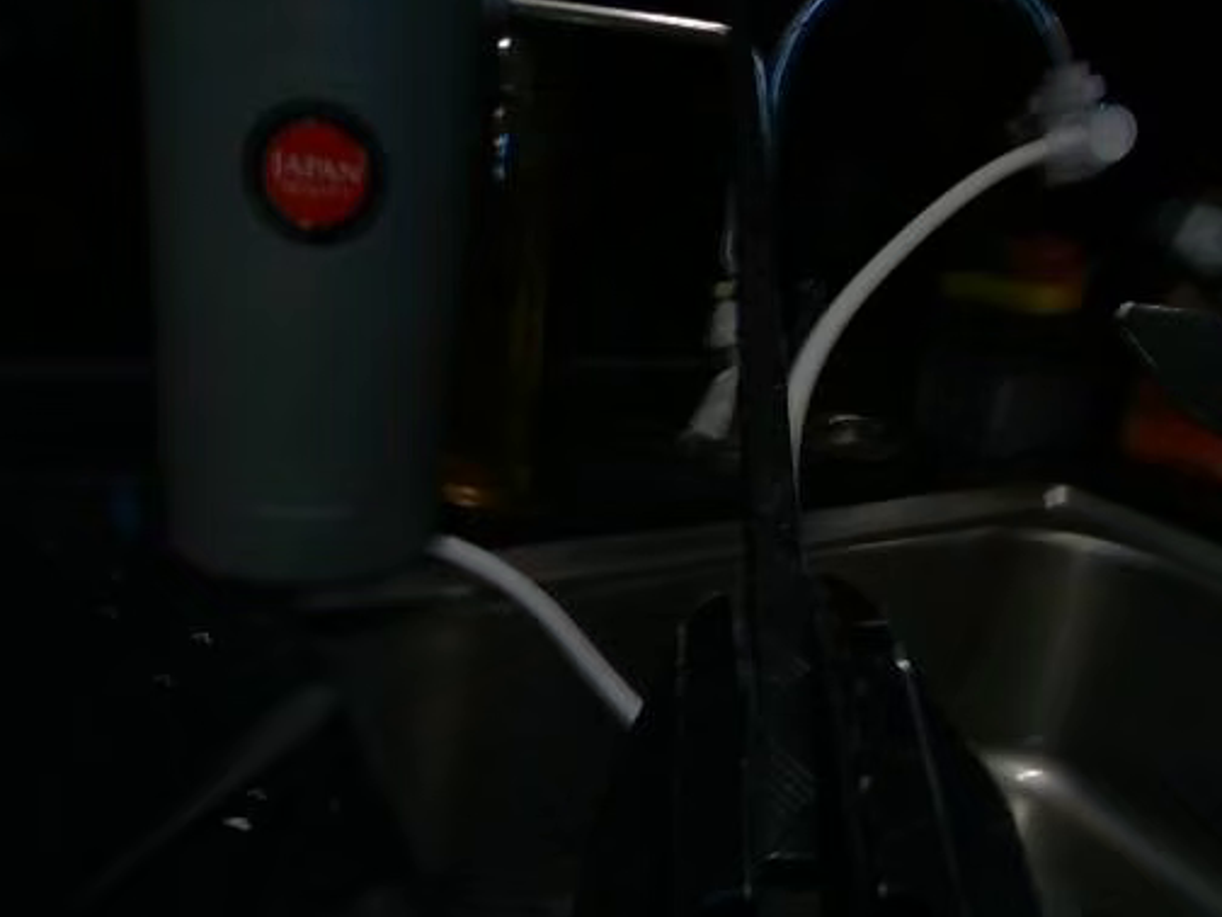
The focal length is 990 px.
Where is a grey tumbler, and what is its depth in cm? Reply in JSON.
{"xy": [309, 37], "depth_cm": 33.1}
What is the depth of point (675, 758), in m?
0.079
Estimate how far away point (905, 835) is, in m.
0.070
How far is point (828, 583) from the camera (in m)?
0.102
